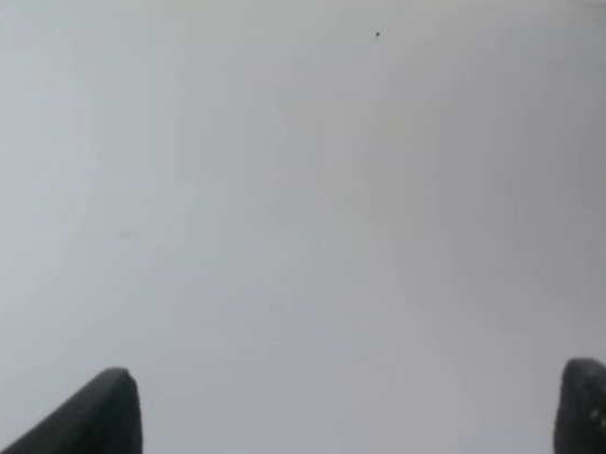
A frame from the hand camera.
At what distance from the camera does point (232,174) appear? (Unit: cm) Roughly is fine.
Approximately 24 cm.
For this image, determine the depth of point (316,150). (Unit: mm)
Close to 241 mm.
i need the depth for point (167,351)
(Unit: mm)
Roughly 260 mm from the viewpoint.
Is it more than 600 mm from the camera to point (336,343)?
no
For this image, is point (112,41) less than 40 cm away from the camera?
yes
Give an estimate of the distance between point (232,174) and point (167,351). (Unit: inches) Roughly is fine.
Looks like 3 in.
